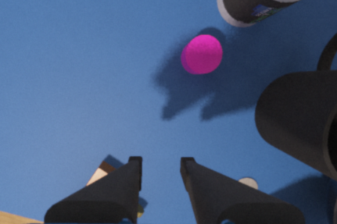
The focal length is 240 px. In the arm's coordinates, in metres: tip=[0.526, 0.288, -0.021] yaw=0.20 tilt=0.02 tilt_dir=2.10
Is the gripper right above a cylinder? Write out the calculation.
Cylinder: at (202, 55)
Where the gripper would land: (157, 139)
Gap right in the image ≈ 0.033 m
Gap up in the image ≈ 0.079 m
Image right, in the arm's axes = (cos(yaw), sin(yaw)) = (cos(0.20), sin(0.20)) = (0.980, 0.199)
Image up, in the arm's axes = (-sin(yaw), cos(yaw)) = (-0.199, 0.980)
Move = gap right · image right + gap up · image up = 0.033 · (0.980, 0.199) + 0.079 · (-0.199, 0.980) = (0.017, 0.084) m
New position = tip + move = (0.526, 0.288) + (0.017, 0.084) = (0.543, 0.372) m
Distance to move = √(0.017² + 0.084²) = 0.086 m
Lined up (within 0.02 m)? 0.086 ≥ 0.02, so no
